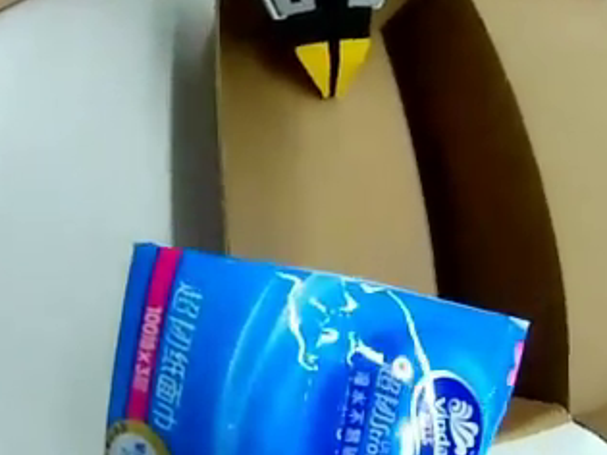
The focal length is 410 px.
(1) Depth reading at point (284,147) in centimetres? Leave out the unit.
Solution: 25.6
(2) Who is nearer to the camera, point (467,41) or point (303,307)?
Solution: point (303,307)
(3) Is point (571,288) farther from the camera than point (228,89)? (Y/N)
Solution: N.
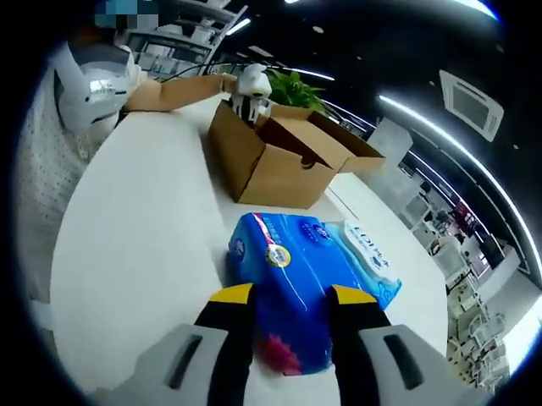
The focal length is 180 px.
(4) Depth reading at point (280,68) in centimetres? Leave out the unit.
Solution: 414.4
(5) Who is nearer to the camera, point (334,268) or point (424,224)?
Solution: point (334,268)
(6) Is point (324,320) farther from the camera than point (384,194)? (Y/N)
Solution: N.
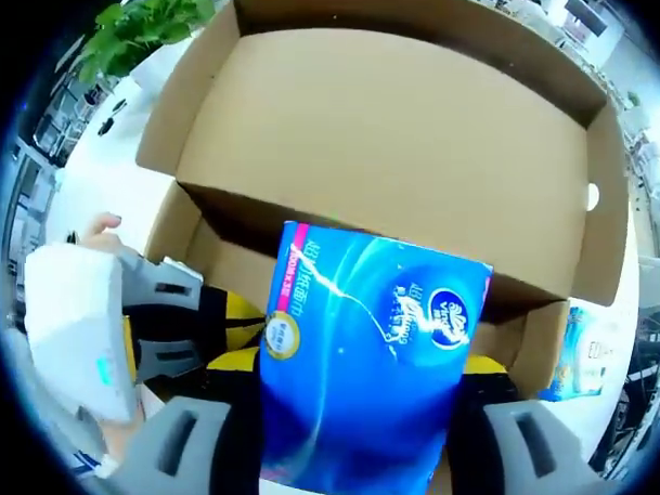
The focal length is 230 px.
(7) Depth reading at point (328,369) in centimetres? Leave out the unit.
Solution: 7.0
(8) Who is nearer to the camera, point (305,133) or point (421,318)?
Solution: point (421,318)
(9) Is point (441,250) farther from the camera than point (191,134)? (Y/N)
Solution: N.
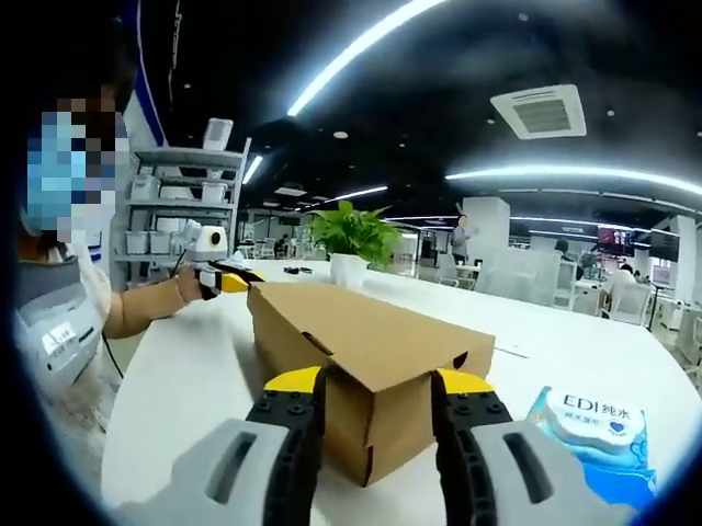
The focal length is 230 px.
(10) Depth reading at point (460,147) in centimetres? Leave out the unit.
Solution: 296.5
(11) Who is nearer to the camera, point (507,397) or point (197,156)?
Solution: point (507,397)
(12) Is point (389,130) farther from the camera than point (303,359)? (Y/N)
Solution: Y.
